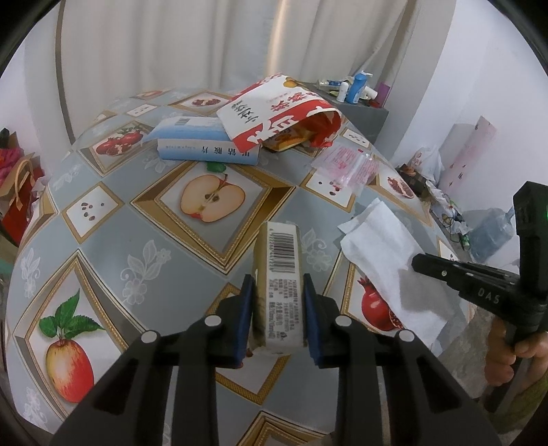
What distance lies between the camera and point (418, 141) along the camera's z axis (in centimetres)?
116.4

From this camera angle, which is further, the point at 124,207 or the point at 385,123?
the point at 385,123

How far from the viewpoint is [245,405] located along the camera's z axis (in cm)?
10.6

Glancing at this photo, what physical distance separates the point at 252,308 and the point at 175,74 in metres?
1.097

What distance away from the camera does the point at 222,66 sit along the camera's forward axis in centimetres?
80.9

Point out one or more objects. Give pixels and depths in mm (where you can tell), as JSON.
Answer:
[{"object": "white tissue", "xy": [380, 247], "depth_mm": 212}, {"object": "fruit-patterned tablecloth", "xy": [137, 240], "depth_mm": 166}, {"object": "small gold drink carton", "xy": [279, 247], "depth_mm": 123}, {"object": "clear pink plastic bag", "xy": [349, 165]}]

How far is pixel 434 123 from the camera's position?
103.9 cm

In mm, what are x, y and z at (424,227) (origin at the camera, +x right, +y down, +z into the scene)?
(227, -4, 261)

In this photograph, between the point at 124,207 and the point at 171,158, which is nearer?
the point at 124,207

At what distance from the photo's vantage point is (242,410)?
0.104 meters

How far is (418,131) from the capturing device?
1.097 meters

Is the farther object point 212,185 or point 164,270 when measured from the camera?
point 212,185

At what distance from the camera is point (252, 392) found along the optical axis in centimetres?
11.3

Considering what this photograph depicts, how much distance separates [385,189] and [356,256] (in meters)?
0.157

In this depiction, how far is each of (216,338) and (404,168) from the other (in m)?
1.572

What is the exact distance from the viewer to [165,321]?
0.132m

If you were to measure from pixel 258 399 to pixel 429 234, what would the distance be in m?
0.301

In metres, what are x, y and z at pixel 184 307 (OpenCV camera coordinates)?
(-0.068, 0.059, 0.142)
